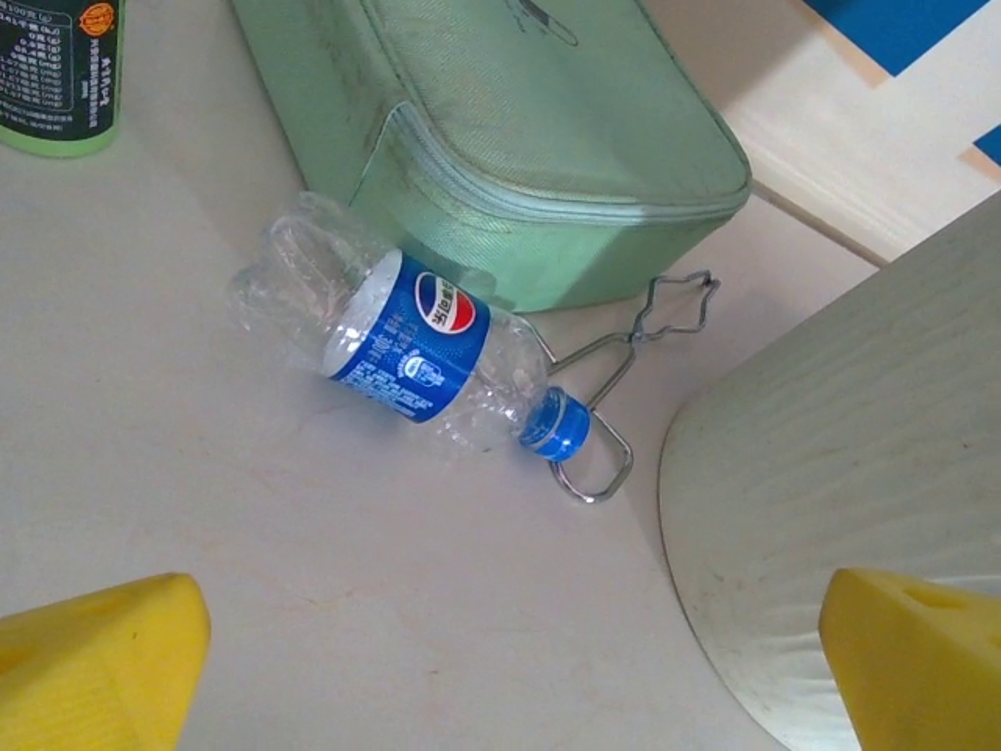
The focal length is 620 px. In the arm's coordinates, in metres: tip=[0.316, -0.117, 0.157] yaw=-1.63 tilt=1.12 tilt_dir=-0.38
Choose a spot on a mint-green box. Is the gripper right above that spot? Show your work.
Mint-green box: at (534, 147)
Spot straight below the gripper: (270, 692)
Gap right in the image ≈ 0.042 m
Gap up in the image ≈ 0.190 m
Image right, in the arm's axes = (cos(yaw), sin(yaw)) = (cos(-1.63), sin(-1.63)) = (-0.059, -0.998)
Image up, in the arm's axes = (-sin(yaw), cos(yaw)) = (0.998, -0.059)
Move = gap right × image right + gap up × image up = 0.042 × (-0.059, -0.998) + 0.190 × (0.998, -0.059) = (0.187, -0.053) m
Goal = tip + move = (0.316, -0.117) + (0.187, -0.053) = (0.503, -0.170) m
Distance to move = √(0.187² + (-0.053)²) = 0.194 m
Lined up (within 0.02 m)? 0.194 ≥ 0.02, so no
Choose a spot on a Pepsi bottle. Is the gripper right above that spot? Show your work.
Pepsi bottle: at (383, 327)
Spot straight below the gripper: (270, 692)
Gap right in the image ≈ 0.003 m
Gap up in the image ≈ 0.110 m
Image right, in the arm's axes = (cos(yaw), sin(yaw)) = (cos(-1.63), sin(-1.63)) = (-0.059, -0.998)
Image up, in the arm's axes = (-sin(yaw), cos(yaw)) = (0.998, -0.059)
Move = gap right × image right + gap up × image up = 0.003 × (-0.059, -0.998) + 0.110 × (0.998, -0.059) = (0.110, -0.009) m
Goal = tip + move = (0.316, -0.117) + (0.110, -0.009) = (0.426, -0.126) m
Distance to move = √(0.110² + (-0.009)²) = 0.110 m
Lined up (within 0.02 m)? 0.110 ≥ 0.02, so no
